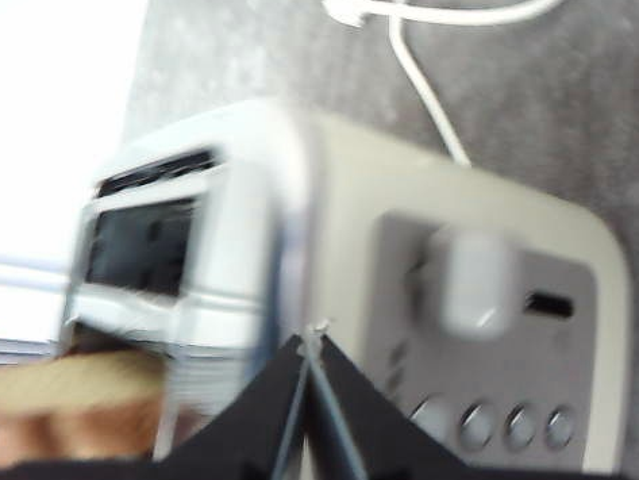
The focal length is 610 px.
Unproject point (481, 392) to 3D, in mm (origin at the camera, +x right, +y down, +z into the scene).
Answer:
(52, 49, 196)

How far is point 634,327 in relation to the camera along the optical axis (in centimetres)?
26.4

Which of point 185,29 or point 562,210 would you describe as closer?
point 562,210

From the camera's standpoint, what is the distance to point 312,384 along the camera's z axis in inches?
4.35

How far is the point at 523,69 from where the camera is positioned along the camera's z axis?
0.340 m

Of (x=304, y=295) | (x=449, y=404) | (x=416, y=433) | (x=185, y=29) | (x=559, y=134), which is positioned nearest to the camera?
(x=416, y=433)

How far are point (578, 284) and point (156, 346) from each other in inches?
6.21

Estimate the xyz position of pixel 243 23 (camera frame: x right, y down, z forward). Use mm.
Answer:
(-91, -259, 726)

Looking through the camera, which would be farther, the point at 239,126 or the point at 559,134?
the point at 559,134

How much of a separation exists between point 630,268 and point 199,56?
0.711 m

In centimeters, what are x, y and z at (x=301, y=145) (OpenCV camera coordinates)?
(-0.5, -2.7, 17.2)

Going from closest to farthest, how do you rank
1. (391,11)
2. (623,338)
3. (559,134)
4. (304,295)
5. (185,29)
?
(304,295) < (623,338) < (559,134) < (391,11) < (185,29)

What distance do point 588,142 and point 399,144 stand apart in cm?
13.9

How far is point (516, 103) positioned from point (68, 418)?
272mm

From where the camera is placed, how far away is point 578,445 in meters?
0.224

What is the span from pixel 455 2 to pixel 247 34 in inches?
14.32

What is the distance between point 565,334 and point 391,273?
0.277 feet

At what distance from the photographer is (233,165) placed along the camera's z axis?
0.193 metres

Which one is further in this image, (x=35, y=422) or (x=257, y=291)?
(x=35, y=422)

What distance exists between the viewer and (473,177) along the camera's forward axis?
8.60 inches

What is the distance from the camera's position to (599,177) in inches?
11.38

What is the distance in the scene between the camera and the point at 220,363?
0.584 ft

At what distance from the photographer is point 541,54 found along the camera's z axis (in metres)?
0.331
